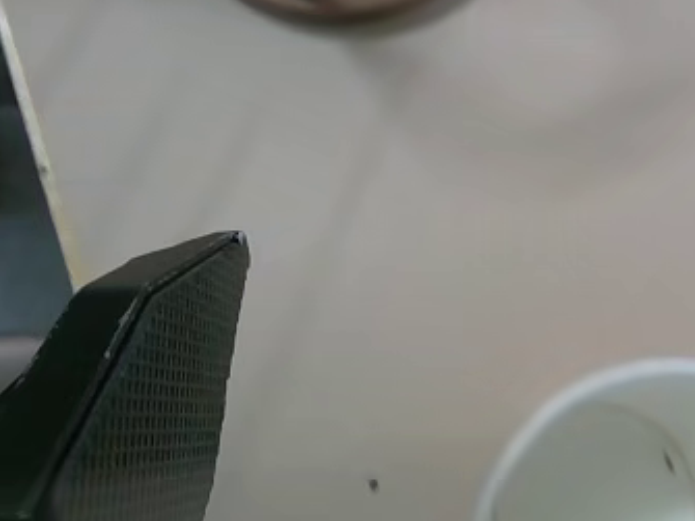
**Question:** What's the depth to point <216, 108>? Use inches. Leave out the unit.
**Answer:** 9.5

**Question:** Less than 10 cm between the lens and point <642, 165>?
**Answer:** No

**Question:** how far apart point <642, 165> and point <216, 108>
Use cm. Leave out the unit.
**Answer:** 12.5

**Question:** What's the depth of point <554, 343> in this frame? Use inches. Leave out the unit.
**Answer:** 8.8

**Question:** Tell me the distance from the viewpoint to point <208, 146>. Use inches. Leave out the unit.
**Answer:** 9.5

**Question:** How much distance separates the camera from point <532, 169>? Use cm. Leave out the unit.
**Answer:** 23.2

